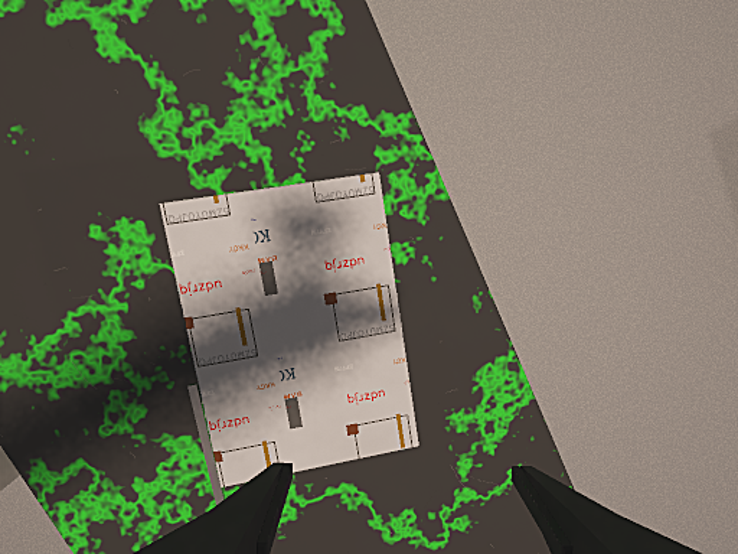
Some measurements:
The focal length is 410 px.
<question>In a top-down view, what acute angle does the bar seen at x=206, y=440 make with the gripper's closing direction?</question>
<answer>79°.</answer>
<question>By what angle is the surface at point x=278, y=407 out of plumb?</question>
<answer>90°.</answer>
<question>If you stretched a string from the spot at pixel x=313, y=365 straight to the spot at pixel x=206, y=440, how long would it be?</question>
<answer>7.1in.</answer>
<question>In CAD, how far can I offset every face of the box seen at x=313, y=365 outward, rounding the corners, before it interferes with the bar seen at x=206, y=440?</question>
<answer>1.3in.</answer>
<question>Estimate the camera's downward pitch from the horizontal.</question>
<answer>81°.</answer>
